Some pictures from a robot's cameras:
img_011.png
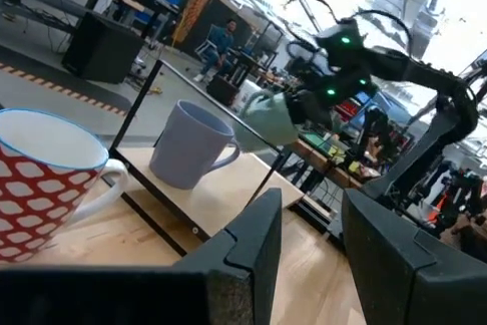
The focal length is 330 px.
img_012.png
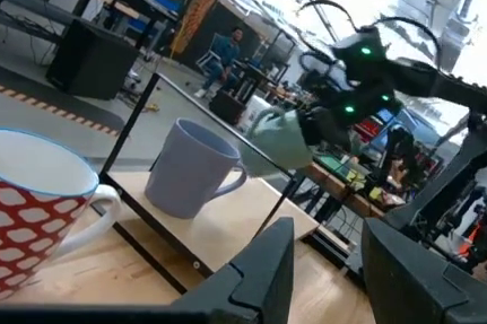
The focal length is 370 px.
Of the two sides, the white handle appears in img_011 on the left.
